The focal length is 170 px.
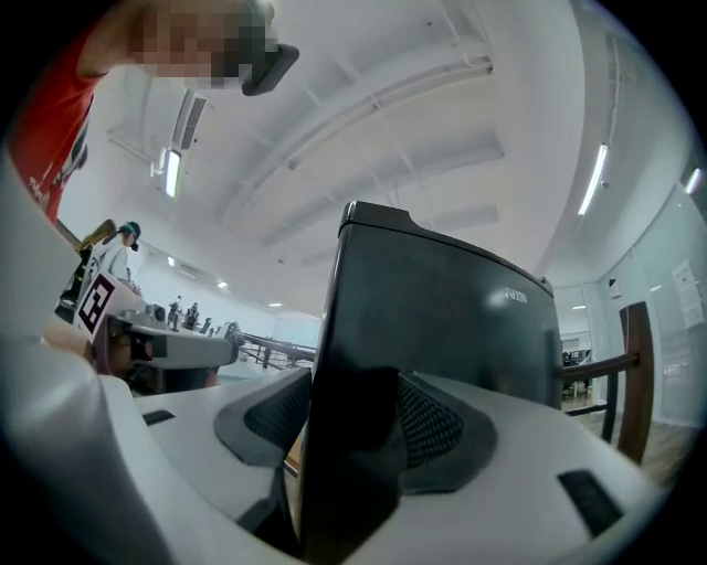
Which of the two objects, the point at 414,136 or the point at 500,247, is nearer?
the point at 414,136

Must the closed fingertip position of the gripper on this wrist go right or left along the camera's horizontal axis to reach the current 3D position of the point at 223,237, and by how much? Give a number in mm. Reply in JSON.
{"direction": "left", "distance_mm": 3811}

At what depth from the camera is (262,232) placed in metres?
4.182

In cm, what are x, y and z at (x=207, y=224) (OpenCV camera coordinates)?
(-403.1, -166.5, 359.0)

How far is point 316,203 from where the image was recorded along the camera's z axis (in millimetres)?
3185

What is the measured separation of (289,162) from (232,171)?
4.111ft

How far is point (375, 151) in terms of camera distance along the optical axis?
2.085m

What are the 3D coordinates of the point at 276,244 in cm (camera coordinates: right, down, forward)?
(-220.8, -116.8, 452.3)

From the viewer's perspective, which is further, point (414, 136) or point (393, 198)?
point (393, 198)

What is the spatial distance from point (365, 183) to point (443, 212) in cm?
172.4

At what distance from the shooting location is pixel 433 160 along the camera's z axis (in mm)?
2040

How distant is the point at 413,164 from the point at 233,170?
3100 millimetres

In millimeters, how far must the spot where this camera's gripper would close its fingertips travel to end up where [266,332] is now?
7640

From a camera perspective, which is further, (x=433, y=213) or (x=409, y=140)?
(x=433, y=213)

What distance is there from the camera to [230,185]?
258.1 cm

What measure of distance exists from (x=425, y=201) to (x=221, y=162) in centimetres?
384.0

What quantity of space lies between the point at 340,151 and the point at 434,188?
1.731 metres

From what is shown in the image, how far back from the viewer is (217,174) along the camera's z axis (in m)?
2.280

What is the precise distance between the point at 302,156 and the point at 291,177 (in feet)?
2.148

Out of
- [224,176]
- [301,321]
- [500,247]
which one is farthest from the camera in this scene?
[301,321]

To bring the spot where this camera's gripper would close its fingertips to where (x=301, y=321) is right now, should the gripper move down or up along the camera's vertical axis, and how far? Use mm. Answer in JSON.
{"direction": "down", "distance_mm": 1481}

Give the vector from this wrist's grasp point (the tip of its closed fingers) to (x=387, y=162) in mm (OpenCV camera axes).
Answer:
(548, -1966, 2134)

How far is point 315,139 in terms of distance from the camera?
1.727 meters

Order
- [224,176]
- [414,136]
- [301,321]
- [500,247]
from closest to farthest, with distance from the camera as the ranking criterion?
[414,136] → [224,176] → [500,247] → [301,321]

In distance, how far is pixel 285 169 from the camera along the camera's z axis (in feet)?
7.242

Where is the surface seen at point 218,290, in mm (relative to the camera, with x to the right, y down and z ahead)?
(-5611, 262, 5840)

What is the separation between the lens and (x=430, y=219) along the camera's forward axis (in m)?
3.279
